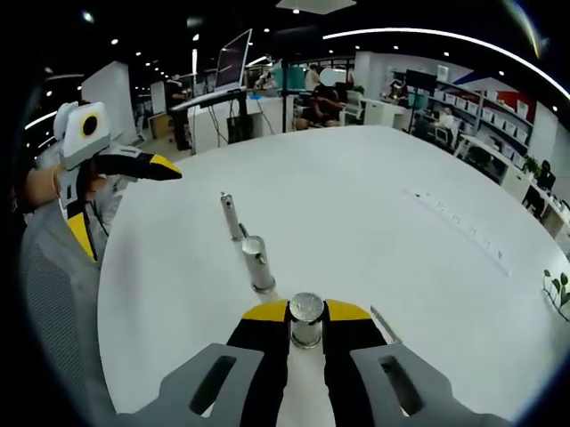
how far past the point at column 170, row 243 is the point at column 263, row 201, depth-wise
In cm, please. 7.6 cm
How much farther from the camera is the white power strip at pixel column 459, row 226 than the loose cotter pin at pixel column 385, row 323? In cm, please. 10.6 cm
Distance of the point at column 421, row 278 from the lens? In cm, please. 18.4 cm
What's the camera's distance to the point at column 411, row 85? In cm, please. 249.1 cm
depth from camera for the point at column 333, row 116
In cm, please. 210.4 cm
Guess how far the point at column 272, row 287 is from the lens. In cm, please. 18.3 cm
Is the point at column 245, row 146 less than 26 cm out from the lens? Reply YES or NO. NO
